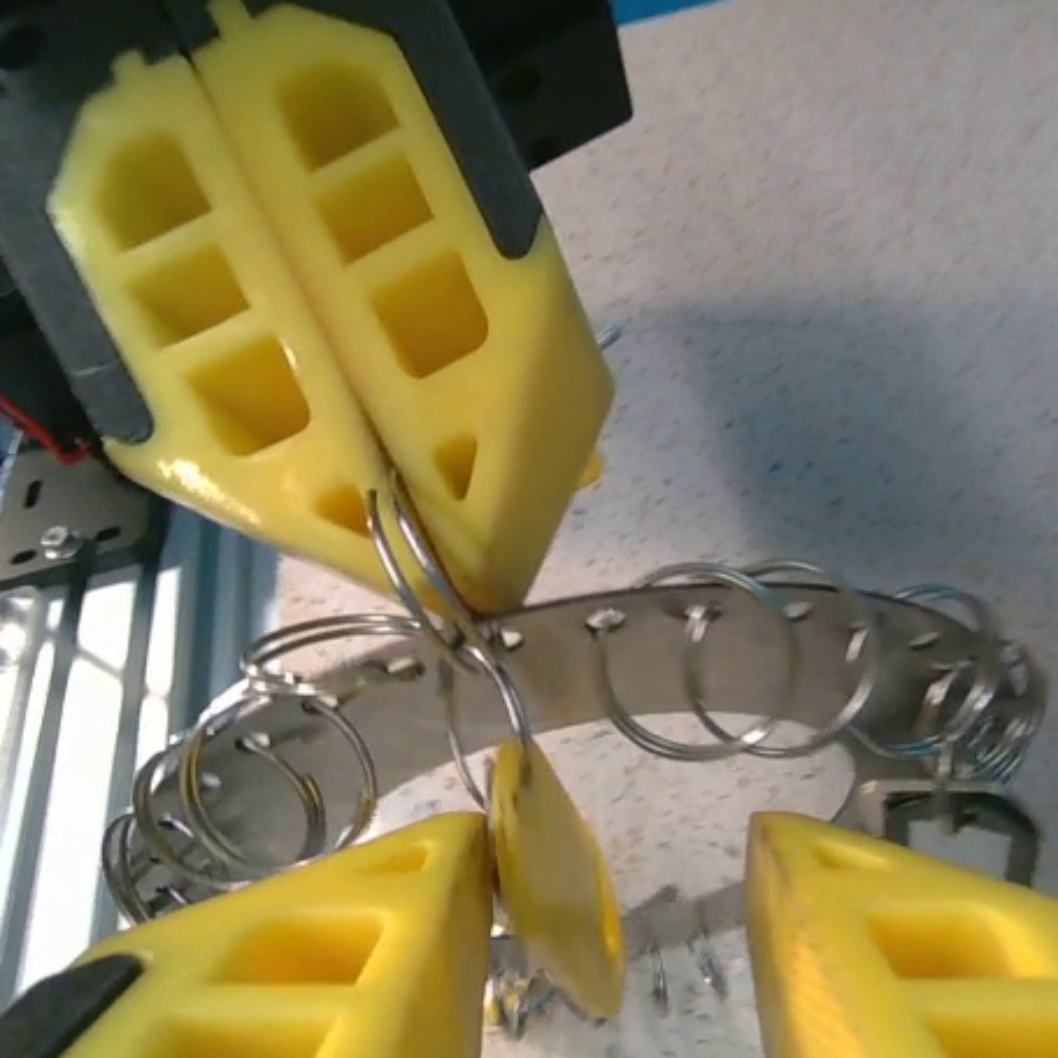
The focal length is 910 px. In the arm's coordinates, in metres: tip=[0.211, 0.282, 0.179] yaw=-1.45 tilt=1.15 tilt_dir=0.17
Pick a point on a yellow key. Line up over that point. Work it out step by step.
Yellow key: at (556, 884)
Spot straight below the gripper: (645, 929)
Gap right in the image ≈ -0.008 m
Gap up in the image ≈ 0.000 m
Image right, in the arm's axes = (cos(yaw), sin(yaw)) = (cos(-1.45), sin(-1.45)) = (0.121, -0.993)
Image up, in the arm's axes = (-sin(yaw), cos(yaw)) = (0.993, 0.121)
Move = gap right × image right + gap up × image up = -0.008 × (0.121, -0.993) + 0.000 × (0.993, 0.121) = (-0.001, 0.008) m
New position = tip + move = (0.211, 0.282) + (-0.001, 0.008) = (0.210, 0.290) m
Distance to move = √((-0.001)² + 0.008²) = 0.008 m
Already lined up (within 0.02 m)? 0.008 < 0.02, so yes
